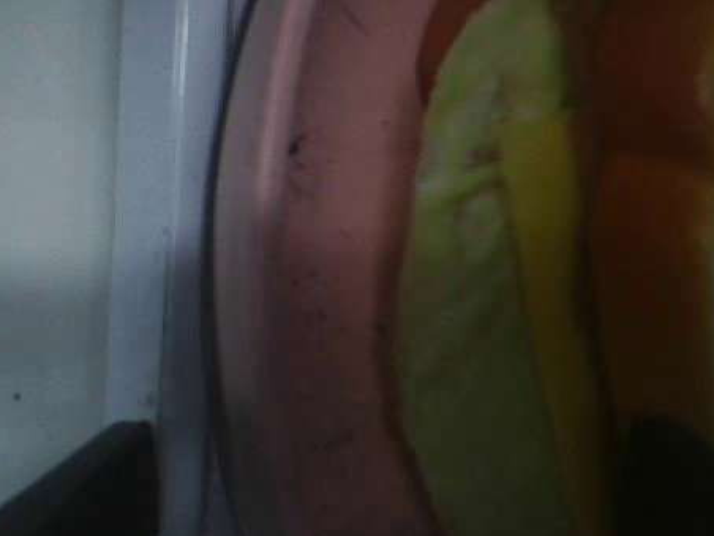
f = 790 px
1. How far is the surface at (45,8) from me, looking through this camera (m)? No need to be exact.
About 0.16 m from the camera.
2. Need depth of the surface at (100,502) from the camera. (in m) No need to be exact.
That's 0.10 m.
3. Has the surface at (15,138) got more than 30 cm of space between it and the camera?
no
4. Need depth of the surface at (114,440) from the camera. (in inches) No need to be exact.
Its depth is about 4 in.
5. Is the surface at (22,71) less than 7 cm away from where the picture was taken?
no
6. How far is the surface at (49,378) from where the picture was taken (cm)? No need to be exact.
It's roughly 17 cm from the lens.
